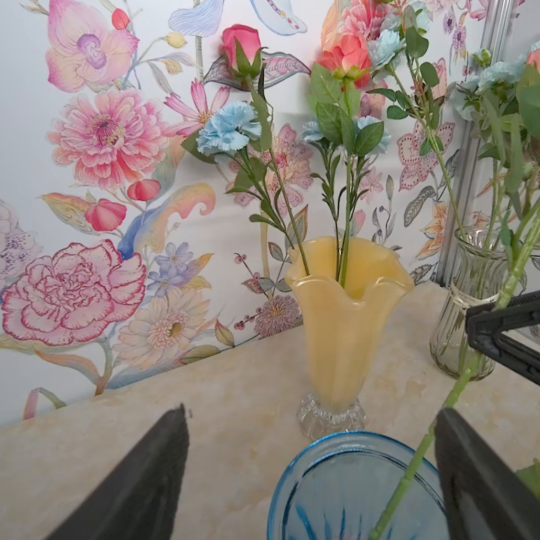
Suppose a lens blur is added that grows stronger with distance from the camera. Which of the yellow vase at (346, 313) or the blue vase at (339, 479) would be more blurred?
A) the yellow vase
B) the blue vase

A) the yellow vase

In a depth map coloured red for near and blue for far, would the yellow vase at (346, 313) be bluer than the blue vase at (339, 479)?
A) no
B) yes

B) yes

